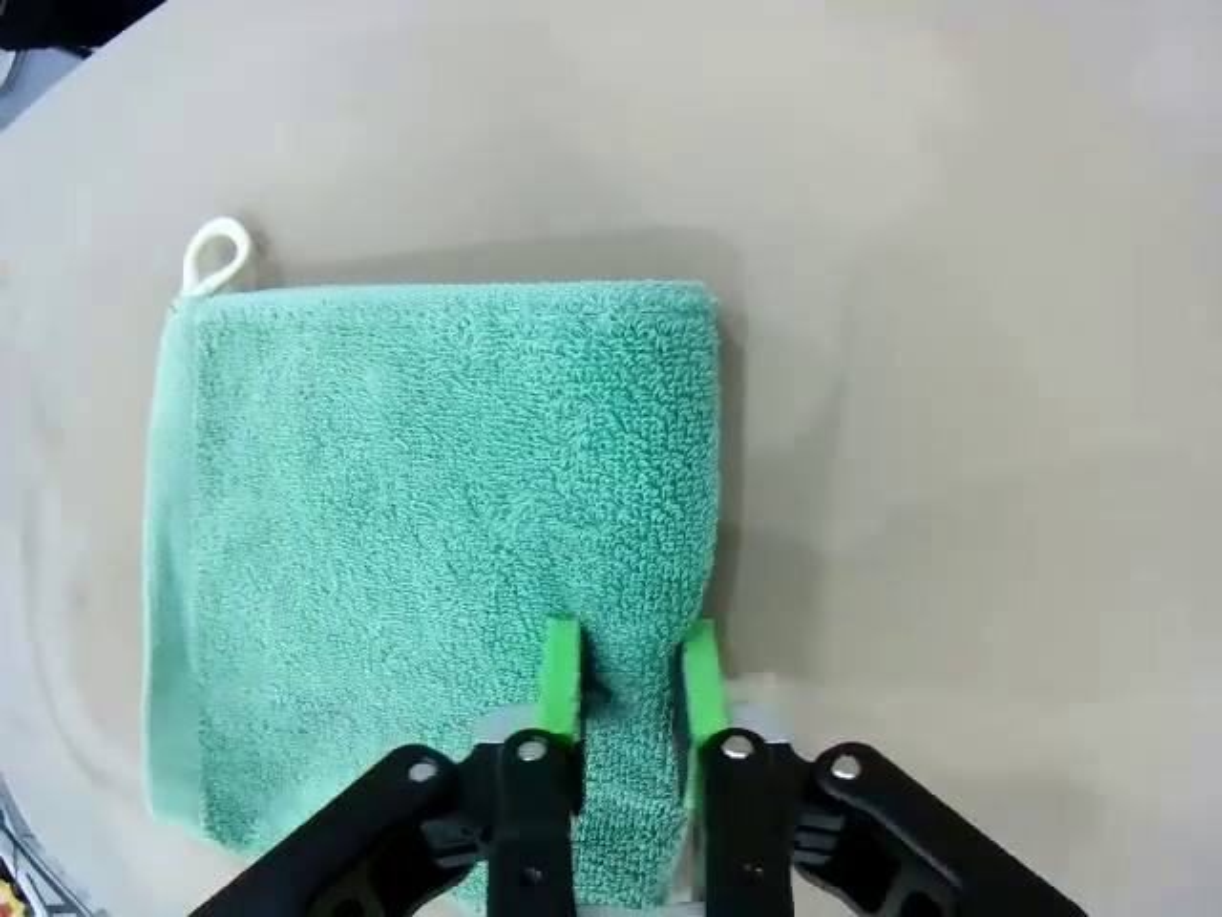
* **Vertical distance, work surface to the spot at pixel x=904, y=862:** 69 mm
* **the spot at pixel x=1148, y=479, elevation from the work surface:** 0 mm
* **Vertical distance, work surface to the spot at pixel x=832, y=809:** 62 mm
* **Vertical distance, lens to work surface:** 147 mm
